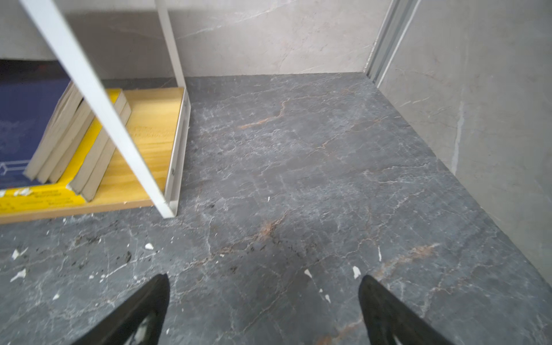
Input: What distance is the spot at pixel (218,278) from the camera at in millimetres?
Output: 182 mm
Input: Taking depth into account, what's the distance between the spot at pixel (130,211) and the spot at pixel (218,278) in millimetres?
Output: 126 mm
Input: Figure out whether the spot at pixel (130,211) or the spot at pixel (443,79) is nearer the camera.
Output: The spot at pixel (130,211)
